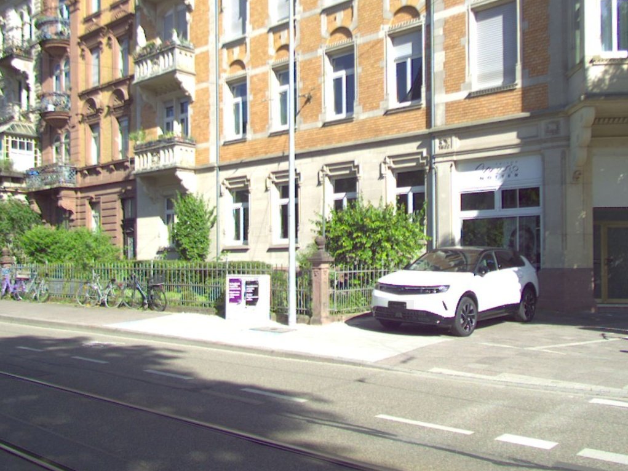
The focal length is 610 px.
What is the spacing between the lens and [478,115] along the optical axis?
1701 centimetres

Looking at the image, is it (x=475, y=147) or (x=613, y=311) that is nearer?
(x=613, y=311)

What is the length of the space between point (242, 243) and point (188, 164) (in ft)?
13.5

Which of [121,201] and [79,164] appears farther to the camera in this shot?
[79,164]

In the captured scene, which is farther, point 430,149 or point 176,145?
point 176,145

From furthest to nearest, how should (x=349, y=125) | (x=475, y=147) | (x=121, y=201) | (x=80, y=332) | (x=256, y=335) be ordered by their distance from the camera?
(x=121, y=201) → (x=349, y=125) → (x=475, y=147) → (x=80, y=332) → (x=256, y=335)

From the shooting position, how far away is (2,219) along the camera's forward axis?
26485 mm

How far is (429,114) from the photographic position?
59.9ft

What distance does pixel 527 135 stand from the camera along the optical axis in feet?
53.4

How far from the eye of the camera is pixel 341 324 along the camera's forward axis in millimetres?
12455

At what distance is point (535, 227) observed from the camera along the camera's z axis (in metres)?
16.8

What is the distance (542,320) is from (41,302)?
594 inches

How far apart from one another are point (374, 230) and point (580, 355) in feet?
22.7

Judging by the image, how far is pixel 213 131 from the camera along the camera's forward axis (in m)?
24.0

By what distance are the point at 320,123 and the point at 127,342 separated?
1177 cm

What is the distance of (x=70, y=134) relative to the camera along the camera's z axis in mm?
30892

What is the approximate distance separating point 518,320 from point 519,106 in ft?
20.6

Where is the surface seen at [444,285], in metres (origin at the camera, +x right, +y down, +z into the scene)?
(2.36, 0.89, 11.29)

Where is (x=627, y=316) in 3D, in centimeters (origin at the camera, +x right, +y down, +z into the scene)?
(664, 169, 1334)

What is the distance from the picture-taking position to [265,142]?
73.5ft

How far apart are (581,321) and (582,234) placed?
3.80 metres

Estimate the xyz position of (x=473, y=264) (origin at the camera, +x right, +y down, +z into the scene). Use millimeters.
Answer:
(3072, 543, 11995)

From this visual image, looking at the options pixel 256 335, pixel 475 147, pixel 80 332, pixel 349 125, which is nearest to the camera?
pixel 256 335
